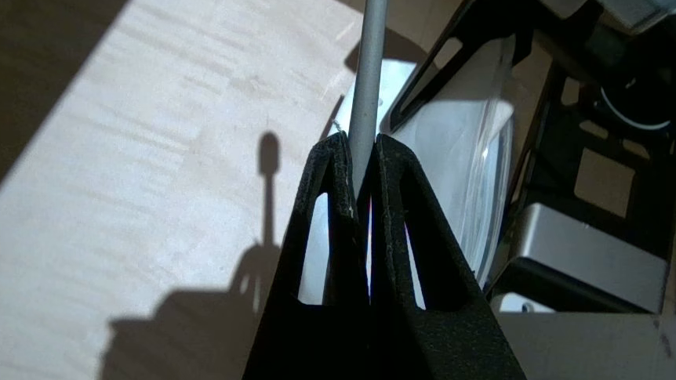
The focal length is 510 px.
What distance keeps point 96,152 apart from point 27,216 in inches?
1.91

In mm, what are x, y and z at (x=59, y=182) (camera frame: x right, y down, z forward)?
(-151, -4, 269)

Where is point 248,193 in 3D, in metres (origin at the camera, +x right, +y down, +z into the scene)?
(-0.052, 0.001, 0.299)

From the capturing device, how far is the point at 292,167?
311 mm

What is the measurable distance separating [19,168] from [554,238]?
1.338 feet

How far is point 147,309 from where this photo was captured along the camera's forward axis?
0.880 ft

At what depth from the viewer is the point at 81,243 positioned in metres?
0.27

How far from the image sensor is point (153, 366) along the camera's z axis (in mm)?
263

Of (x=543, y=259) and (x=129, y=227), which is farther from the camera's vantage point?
(x=543, y=259)

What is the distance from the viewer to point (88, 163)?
0.905ft

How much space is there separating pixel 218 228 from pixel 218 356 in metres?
0.07

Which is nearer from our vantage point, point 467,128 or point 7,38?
point 467,128

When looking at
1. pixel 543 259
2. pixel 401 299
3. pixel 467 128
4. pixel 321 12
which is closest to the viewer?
pixel 401 299

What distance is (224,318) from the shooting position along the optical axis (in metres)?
0.28

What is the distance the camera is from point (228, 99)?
1.015 ft

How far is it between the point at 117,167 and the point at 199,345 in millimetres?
108

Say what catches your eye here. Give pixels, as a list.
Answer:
- grey handle [366, 82]

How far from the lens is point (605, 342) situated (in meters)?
0.30
